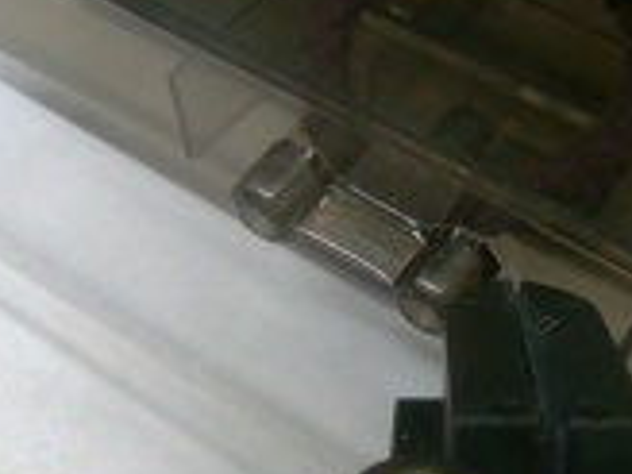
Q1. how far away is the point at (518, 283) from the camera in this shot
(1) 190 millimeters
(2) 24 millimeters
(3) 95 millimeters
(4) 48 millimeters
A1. 3

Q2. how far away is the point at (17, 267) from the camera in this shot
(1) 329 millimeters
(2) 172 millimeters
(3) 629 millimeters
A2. 2

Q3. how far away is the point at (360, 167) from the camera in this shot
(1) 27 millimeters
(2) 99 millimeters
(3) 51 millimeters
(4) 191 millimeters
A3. 2

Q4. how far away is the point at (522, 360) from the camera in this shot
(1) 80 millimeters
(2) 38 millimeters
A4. 1

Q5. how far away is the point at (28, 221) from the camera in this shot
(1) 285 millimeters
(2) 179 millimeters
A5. 2

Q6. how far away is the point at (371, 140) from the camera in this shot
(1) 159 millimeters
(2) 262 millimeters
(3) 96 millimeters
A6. 3

